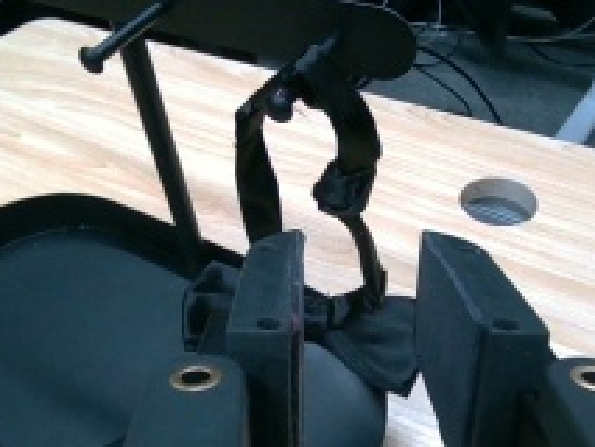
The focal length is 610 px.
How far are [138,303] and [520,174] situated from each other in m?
0.267

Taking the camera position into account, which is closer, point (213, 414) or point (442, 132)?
point (213, 414)

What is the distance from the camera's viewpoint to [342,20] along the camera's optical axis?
0.624ft

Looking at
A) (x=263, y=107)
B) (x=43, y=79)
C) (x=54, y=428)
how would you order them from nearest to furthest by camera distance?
(x=263, y=107) < (x=54, y=428) < (x=43, y=79)

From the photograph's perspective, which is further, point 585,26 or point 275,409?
point 585,26

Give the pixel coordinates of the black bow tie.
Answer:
[378,328]

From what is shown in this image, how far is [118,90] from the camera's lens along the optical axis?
55.2cm

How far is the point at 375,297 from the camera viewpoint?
0.241 metres

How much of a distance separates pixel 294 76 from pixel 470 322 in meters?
0.113

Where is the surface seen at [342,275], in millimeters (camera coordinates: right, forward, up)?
(27, 362, -31)

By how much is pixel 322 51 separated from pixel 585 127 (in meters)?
1.456

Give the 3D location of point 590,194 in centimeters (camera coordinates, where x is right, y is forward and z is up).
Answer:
(19.4, 39.7, 1.9)

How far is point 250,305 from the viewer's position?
0.081 m

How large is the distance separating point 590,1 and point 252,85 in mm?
1578

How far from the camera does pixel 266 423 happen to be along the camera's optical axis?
75 millimetres

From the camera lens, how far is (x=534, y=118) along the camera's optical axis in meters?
1.560

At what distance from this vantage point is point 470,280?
3.40 inches

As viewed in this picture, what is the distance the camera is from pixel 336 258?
0.373m
